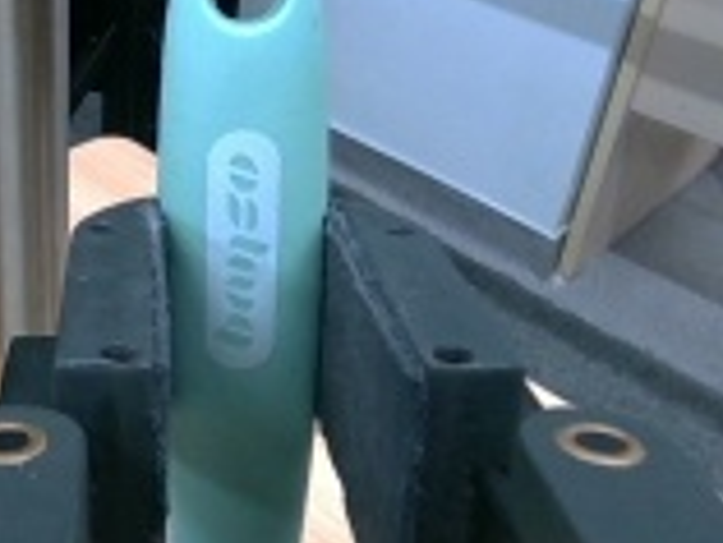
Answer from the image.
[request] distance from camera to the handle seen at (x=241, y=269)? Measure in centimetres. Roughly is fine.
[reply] about 10 cm
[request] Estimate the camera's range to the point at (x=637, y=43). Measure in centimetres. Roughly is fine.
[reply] about 151 cm
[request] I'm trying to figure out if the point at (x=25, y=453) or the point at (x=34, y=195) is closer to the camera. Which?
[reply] the point at (x=25, y=453)
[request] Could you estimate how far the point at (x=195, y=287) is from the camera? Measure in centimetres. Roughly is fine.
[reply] about 10 cm
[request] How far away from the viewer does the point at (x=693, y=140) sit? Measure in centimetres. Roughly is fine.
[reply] about 194 cm
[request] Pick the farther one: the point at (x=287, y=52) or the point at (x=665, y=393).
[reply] the point at (x=665, y=393)
